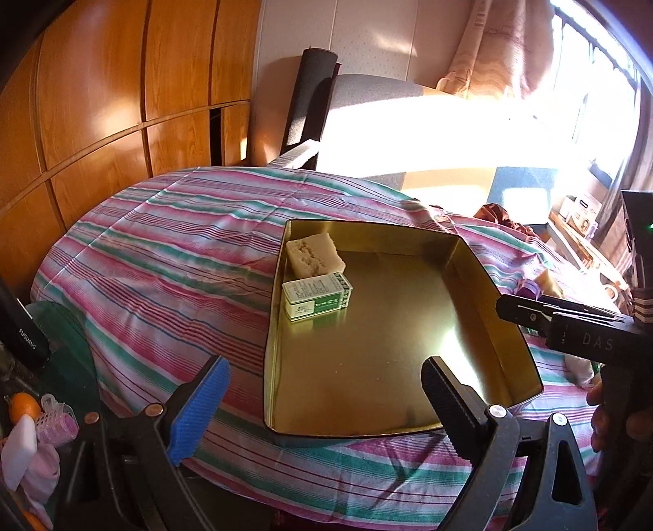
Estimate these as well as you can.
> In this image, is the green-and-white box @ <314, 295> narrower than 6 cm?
yes
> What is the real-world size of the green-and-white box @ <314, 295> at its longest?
8 cm
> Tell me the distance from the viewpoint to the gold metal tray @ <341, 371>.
24 cm
